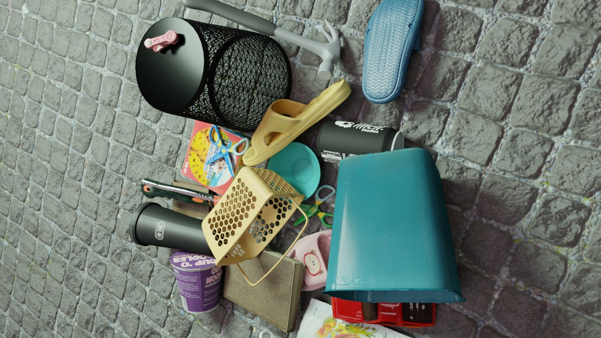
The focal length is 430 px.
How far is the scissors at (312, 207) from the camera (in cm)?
88.7
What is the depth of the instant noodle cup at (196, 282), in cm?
99.5
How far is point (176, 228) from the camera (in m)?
0.945
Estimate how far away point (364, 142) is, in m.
0.756
